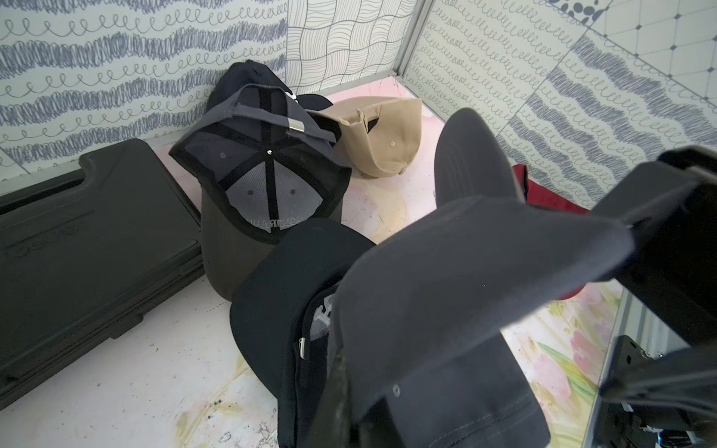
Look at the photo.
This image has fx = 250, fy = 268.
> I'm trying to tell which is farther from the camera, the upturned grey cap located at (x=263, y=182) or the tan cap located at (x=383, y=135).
The tan cap
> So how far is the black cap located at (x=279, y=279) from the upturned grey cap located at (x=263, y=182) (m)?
0.166 meters
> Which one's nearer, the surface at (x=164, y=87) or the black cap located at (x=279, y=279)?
The black cap located at (x=279, y=279)
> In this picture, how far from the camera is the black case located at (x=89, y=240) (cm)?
25.7 centimeters
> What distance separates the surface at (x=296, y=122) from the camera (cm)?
31.8 centimeters
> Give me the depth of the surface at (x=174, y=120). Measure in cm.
43.3 centimeters
